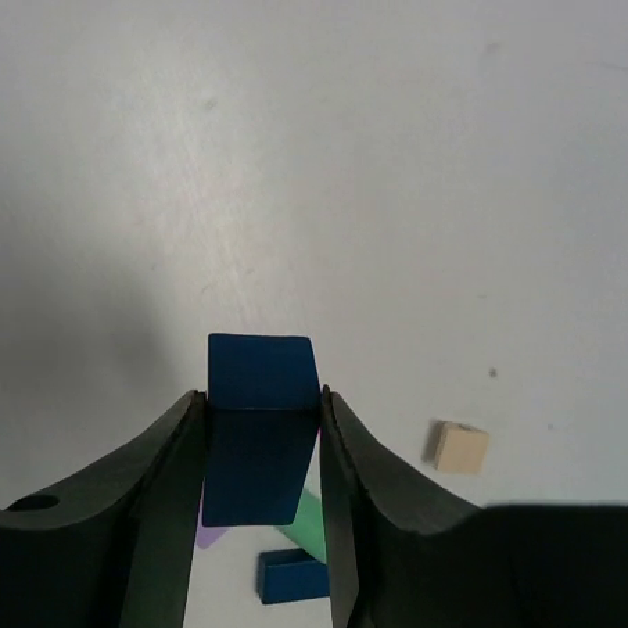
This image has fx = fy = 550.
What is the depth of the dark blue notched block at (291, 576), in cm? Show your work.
True size ≈ 3.1 cm
Opposite edges: (288, 551), (295, 600)
Apparent size = √((295 − 288)² + (600 − 551)²) = 49 px
Depth = focal length × true size ÷ apparent size = 550 × 3.1 ÷ 49 = 34.8 cm
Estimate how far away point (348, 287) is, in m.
0.329
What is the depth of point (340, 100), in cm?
30.3
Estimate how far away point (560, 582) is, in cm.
3.1
